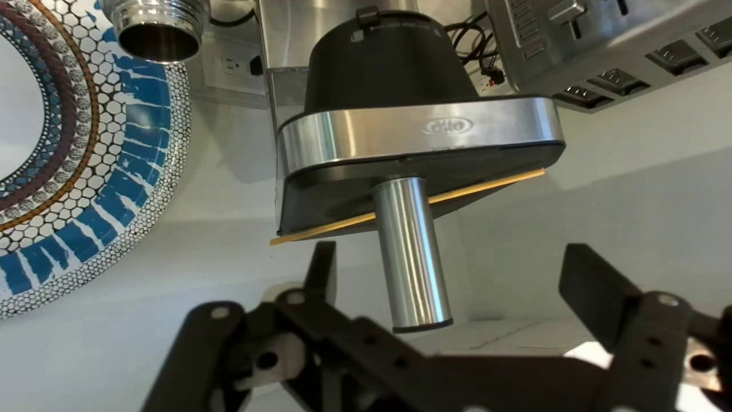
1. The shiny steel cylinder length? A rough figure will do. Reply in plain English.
I'd guess 80 mm.
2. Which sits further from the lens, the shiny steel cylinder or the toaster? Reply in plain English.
That would be the toaster.
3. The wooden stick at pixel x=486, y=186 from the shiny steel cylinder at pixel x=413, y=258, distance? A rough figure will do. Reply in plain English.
The distance is about 83 mm.
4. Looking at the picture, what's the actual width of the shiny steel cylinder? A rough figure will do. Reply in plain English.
Something like 31 mm.
